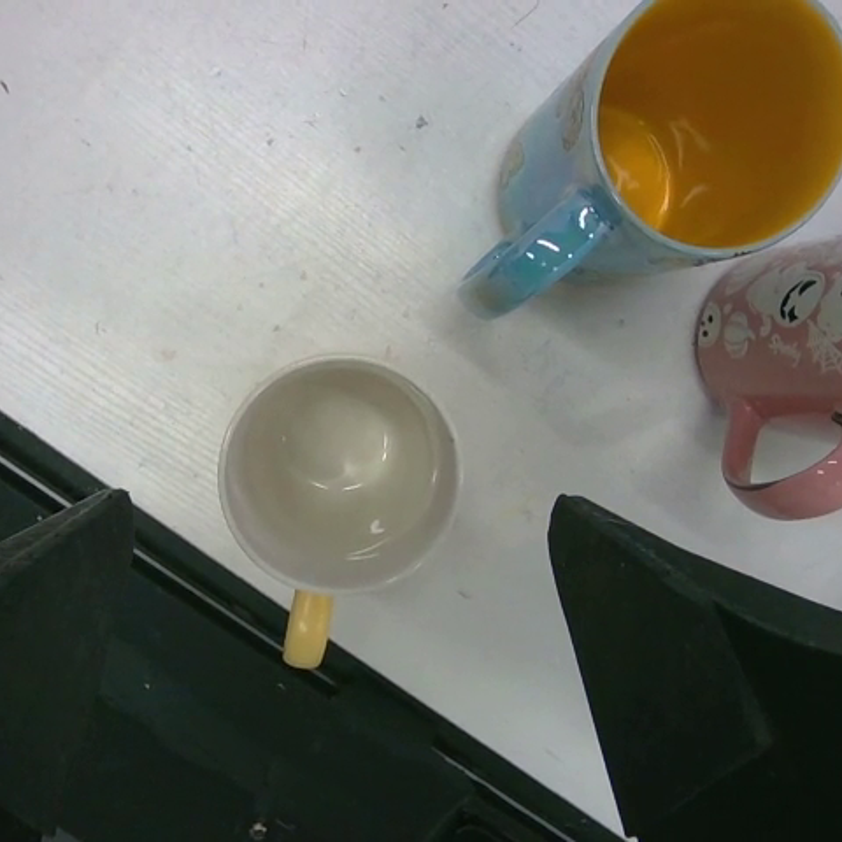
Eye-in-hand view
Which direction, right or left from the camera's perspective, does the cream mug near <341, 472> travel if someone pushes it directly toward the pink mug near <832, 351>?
right

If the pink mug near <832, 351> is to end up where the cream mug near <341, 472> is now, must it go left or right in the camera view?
left

